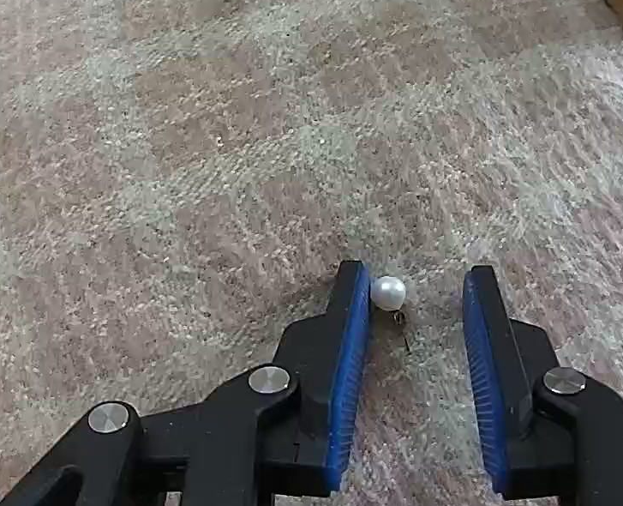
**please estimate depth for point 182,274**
12 cm

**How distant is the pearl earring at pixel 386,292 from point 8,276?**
9 cm

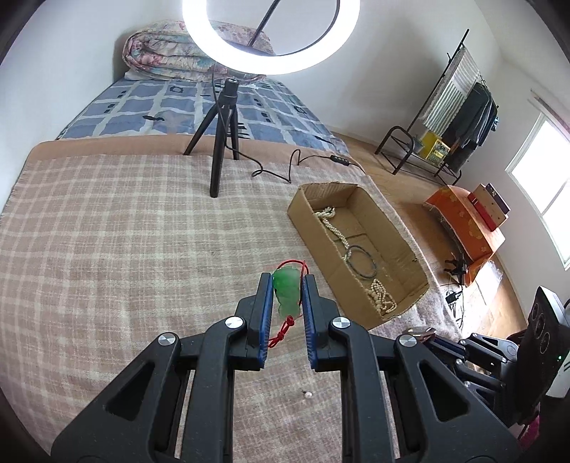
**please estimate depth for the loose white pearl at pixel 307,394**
21 cm

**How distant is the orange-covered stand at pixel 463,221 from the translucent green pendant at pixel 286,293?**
175 cm

